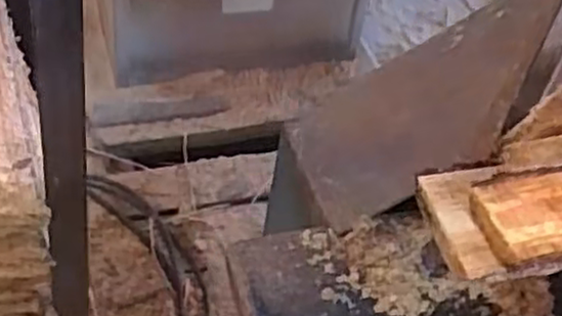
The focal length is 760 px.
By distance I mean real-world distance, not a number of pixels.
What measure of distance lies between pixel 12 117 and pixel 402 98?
0.411 metres

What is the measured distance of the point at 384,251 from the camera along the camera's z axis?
1.826 ft

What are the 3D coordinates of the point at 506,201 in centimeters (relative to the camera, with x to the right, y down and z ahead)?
(11.9, 2.3, 40.9)

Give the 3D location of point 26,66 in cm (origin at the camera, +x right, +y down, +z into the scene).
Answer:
(-29.5, -10.6, 86.5)

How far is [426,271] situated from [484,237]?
0.509 feet

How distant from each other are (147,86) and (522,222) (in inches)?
56.50

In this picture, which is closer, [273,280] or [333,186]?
[273,280]

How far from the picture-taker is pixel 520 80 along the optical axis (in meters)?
0.434

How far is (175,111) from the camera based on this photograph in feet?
5.769

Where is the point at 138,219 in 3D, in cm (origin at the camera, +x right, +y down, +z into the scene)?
(-30.0, 12.8, 160.6)

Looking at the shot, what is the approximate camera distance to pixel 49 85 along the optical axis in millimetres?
589

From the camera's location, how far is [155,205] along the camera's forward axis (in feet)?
5.434

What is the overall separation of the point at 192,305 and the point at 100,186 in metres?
0.360

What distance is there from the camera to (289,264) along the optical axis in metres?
0.549

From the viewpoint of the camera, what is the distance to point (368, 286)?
54.0 cm

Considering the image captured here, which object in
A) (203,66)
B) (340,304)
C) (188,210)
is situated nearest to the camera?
(340,304)

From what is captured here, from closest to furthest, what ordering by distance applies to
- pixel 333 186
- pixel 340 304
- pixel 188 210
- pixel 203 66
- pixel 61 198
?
pixel 340 304 < pixel 333 186 < pixel 61 198 < pixel 188 210 < pixel 203 66

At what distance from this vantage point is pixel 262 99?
5.766 ft

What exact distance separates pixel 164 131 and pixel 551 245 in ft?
4.716

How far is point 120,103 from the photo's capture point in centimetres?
174.0

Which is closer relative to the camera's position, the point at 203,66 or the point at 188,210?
the point at 188,210

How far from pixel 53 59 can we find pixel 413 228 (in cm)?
30.3
